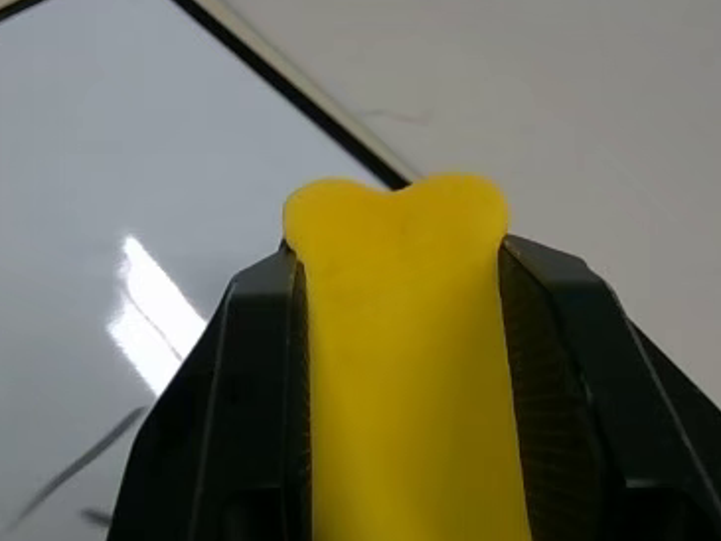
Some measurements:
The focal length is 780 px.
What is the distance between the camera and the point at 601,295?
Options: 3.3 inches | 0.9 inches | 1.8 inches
3.3 inches
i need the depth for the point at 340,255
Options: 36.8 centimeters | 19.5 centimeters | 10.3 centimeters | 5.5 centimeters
10.3 centimeters
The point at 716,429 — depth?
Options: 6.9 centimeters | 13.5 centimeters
6.9 centimeters
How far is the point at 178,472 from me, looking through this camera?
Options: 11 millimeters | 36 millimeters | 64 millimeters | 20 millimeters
64 millimeters
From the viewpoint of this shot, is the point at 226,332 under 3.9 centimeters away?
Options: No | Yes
No
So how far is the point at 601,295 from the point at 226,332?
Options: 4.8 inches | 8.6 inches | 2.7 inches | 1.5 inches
1.5 inches
